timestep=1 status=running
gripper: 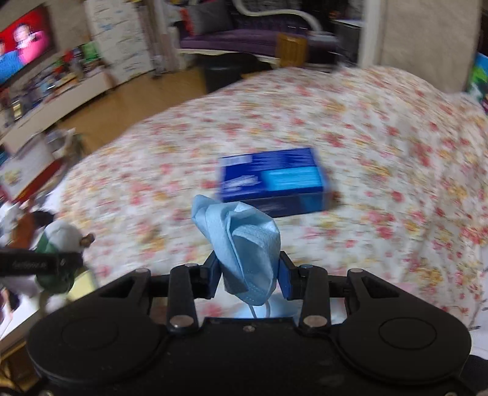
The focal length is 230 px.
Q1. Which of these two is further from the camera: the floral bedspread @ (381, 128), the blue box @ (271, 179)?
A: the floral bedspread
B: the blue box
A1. A

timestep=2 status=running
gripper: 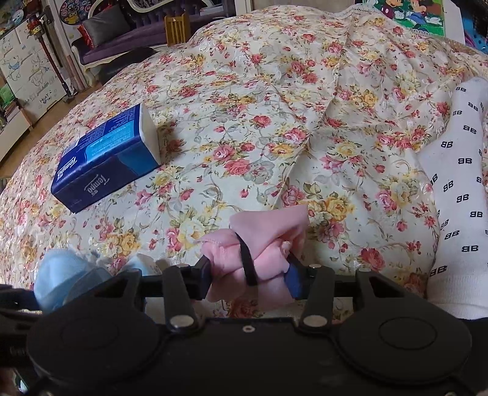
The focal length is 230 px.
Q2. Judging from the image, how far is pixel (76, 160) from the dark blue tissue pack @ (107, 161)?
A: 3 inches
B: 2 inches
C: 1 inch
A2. B

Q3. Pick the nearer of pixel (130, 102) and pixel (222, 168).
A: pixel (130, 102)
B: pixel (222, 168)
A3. B

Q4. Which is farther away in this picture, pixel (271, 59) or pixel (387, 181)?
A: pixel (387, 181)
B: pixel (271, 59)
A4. B

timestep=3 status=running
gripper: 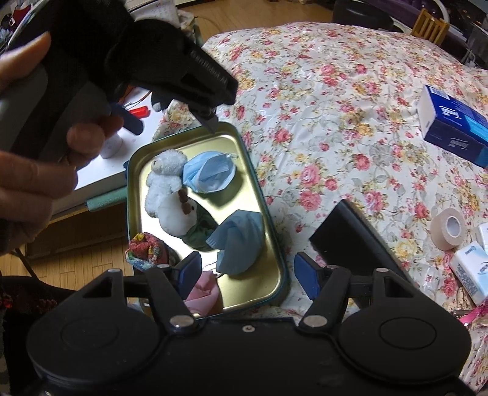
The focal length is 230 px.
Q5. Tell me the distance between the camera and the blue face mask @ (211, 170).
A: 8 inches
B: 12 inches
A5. B

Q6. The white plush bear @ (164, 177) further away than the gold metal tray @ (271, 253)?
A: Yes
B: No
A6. A

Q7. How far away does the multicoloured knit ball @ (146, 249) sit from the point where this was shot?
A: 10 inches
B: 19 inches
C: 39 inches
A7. A

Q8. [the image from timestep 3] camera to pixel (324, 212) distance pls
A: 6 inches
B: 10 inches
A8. B

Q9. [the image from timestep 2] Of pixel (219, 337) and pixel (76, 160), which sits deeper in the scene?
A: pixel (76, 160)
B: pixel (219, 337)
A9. A

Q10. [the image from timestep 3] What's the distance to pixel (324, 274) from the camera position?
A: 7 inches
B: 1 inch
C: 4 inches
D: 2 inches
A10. C

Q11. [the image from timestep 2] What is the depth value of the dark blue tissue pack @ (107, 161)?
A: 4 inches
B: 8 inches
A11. B

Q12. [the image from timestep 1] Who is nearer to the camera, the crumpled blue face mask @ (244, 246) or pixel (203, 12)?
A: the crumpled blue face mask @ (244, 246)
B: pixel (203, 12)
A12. A

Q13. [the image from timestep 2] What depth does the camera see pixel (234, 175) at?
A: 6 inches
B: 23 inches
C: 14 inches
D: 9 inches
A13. D

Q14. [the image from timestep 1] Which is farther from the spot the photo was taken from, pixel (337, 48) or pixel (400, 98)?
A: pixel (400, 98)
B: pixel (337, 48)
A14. B

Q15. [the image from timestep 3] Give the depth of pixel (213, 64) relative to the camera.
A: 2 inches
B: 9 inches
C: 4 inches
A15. C

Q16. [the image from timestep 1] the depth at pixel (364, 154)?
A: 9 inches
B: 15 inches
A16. B

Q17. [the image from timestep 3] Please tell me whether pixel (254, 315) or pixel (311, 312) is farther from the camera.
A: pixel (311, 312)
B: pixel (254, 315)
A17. B

